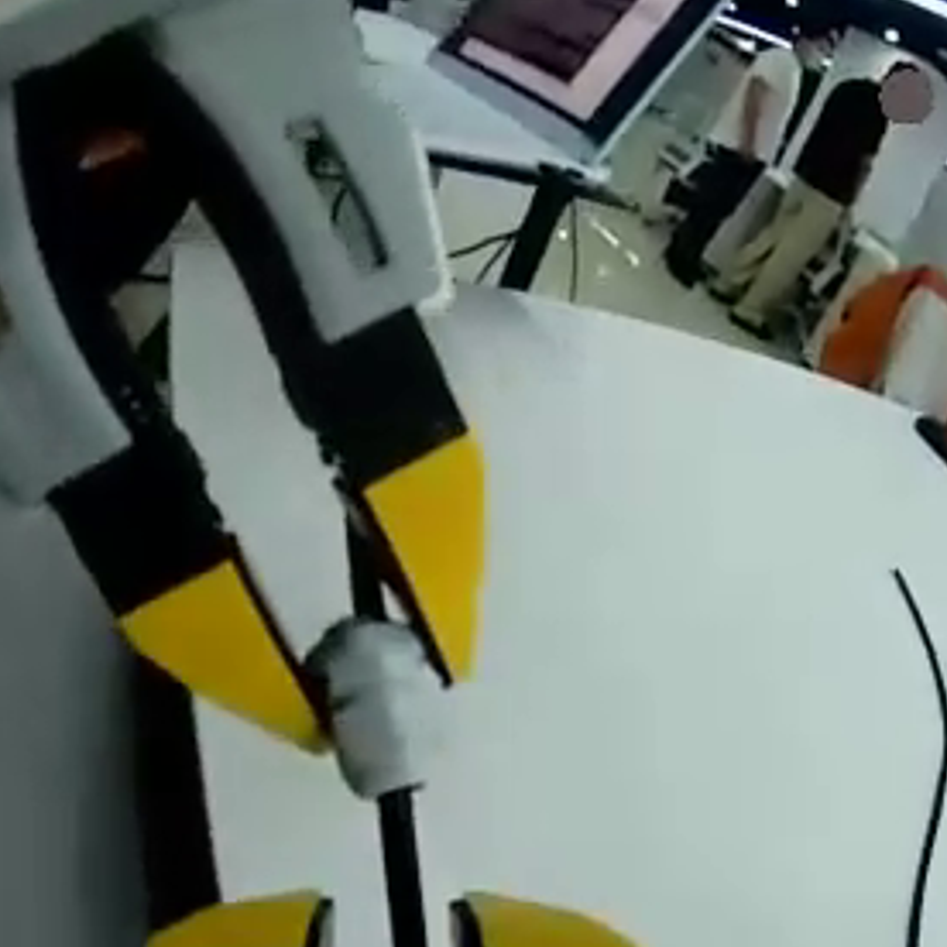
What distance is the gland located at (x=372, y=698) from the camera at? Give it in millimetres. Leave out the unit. 127
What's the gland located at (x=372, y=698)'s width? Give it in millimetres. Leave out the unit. 21
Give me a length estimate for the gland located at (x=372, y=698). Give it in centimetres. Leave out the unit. 3.3
